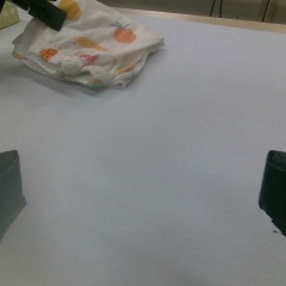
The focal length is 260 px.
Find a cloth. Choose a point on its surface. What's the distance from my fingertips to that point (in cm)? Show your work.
Where the fingertips would meet: at (137, 157), depth ≈ 11.2 cm
Cloth: at (94, 44), depth ≈ 31.5 cm
Forward = object depth - fingertip depth = 31.5 - 11.2 = 20.3 cm
Right of the fingertips ≈ -3.5 cm
Down from the fingertips ≈ -12.6 cm
Distance = sqrt(forward^2 + right^2 + down^2) = sqrt(20.3^2 + (-3.5)^2 + (-12.6)^2) = 24.1 cm
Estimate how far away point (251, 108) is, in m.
0.230
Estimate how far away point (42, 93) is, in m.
0.277
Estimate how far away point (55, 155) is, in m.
0.204
